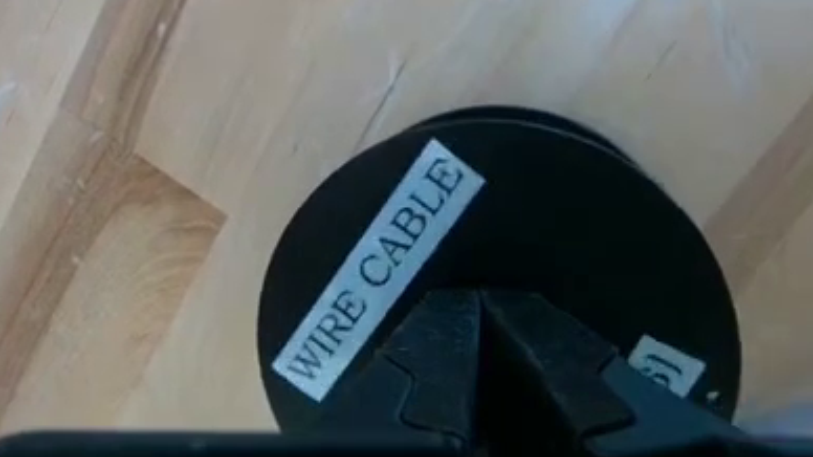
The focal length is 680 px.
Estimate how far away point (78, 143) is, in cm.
13.8
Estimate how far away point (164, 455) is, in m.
0.035
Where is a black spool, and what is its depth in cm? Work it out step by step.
Location: (503, 258)
Opposite edges: (266, 271), (715, 258)
Apparent size = √((715 - 266)² + (271 - 258)²) = 449 px
True size ≈ 6.5 cm
Depth = focal length · true size / apparent size = 680 · 6.5 / 449 = 9.8 cm
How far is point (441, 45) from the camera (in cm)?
12.4
